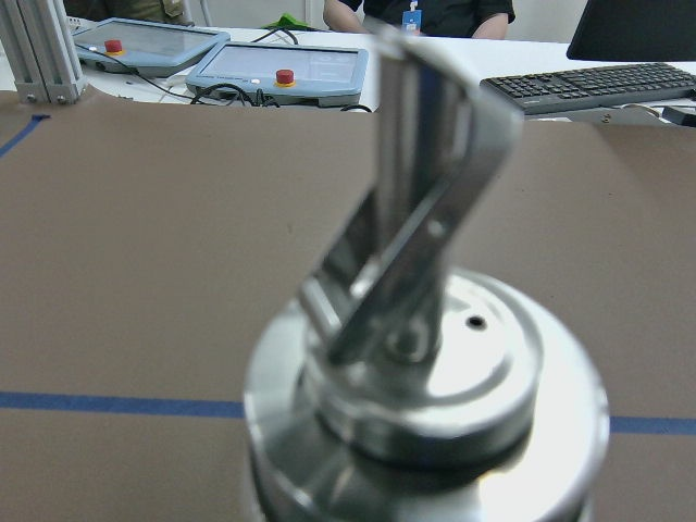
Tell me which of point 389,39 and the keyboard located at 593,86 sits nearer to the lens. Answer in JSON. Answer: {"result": "point 389,39"}
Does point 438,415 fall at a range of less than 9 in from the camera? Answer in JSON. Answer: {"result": true}
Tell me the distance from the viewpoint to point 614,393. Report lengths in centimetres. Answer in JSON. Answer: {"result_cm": 29.2}
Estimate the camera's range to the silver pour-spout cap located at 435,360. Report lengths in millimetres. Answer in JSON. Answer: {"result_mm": 161}
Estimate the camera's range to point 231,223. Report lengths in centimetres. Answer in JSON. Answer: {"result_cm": 40.6}
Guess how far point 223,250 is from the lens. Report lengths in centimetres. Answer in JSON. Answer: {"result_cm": 37.9}
